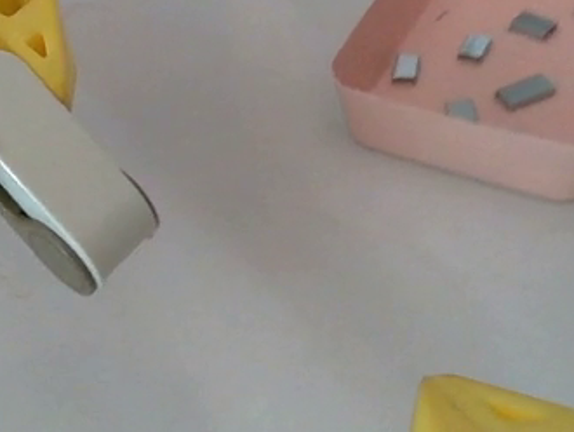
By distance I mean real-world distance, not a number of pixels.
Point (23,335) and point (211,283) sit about 0.093 m from each other.
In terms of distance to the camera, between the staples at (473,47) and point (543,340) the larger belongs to the staples at (473,47).
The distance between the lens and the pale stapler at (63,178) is 0.156 m.
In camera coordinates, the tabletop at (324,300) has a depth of 0.308 m.
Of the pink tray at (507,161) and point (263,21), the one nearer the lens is the pink tray at (507,161).
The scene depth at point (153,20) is 0.458 m.
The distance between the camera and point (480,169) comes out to 0.327 m.
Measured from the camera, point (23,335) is 0.314 m away.
